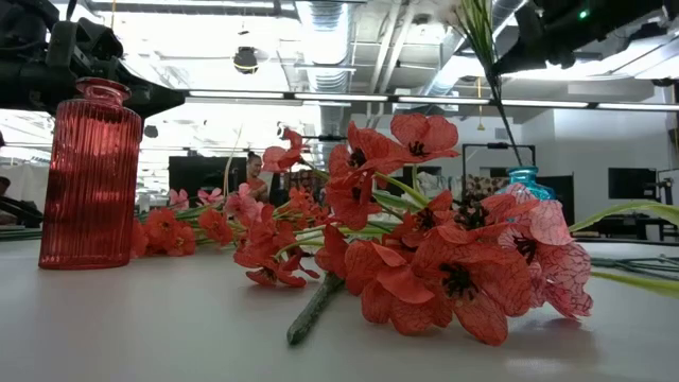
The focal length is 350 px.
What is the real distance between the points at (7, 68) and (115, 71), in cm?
10.6
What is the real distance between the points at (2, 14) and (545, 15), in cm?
65.0
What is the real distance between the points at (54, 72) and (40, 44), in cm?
12.9
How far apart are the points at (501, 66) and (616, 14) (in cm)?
14.4
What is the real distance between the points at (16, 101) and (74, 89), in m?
0.098
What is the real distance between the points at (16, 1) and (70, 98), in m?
0.120
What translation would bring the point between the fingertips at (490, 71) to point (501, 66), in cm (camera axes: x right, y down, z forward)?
0.6, 0.0, -2.3
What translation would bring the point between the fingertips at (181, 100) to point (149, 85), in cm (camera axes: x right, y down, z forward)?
-3.1, -1.3, -1.7
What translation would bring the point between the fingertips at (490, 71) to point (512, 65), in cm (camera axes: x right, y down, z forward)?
1.6, 0.4, -3.9
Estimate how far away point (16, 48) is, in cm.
38.5
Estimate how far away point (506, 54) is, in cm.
51.9
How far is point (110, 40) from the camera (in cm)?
42.1
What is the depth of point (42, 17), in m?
0.400
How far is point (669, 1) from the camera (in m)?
0.389
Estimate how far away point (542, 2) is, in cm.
47.1
